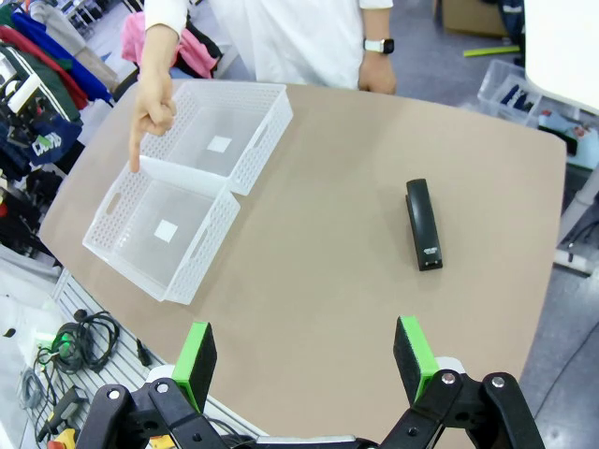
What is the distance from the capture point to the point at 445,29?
181.7 cm

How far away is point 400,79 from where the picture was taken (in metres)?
1.790

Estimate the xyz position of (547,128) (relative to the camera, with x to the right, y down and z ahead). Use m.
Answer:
(0.855, -0.354, 0.910)

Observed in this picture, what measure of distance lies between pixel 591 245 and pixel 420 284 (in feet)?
4.361

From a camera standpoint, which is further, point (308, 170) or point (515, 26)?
point (515, 26)

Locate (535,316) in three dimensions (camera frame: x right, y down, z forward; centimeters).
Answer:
(30.9, 11.2, 36.0)

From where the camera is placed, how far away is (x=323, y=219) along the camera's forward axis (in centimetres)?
52.4

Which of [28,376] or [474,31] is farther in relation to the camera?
[474,31]

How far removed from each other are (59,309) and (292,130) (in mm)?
888

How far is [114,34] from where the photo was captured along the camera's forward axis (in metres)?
3.860

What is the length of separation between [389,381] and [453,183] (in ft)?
0.981

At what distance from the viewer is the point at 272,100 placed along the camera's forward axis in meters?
0.619

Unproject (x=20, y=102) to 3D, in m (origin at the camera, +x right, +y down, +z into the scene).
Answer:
(-0.504, -0.233, 0.427)

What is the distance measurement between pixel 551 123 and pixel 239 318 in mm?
1163

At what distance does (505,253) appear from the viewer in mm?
407

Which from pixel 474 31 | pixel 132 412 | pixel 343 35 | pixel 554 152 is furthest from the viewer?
pixel 474 31

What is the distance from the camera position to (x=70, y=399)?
653 mm

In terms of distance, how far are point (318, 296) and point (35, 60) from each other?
1.960 m

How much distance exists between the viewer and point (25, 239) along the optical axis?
6.968 ft

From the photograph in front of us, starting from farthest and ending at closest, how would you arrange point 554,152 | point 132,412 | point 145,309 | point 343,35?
point 343,35, point 145,309, point 554,152, point 132,412

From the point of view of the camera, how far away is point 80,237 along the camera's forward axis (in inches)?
28.68

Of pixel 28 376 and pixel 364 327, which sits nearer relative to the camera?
pixel 364 327

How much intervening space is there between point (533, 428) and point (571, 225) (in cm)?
117.8
